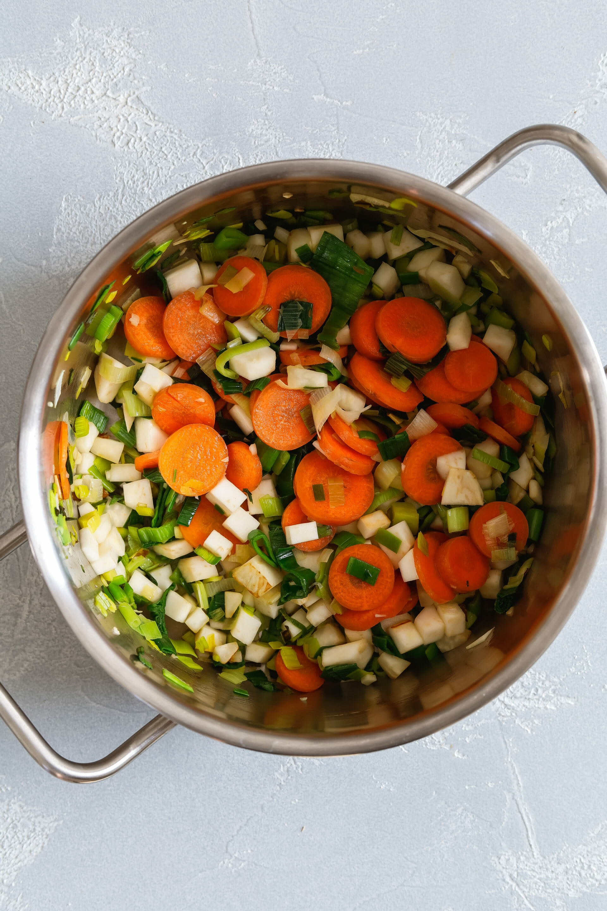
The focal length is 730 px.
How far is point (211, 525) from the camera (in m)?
0.292
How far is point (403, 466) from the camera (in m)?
0.284
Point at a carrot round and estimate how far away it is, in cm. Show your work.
Pixel: (322, 476)
Edge pixels: (295, 472), (366, 510)
Size in the image = √((366 - 295)² + (510 - 472)²) = 81 px
Actual size ≈ 3.2 cm
Depth = focal length × actual size / size in the image = 730 × 3.2 / 81 = 28.8 cm
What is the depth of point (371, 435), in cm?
28.8
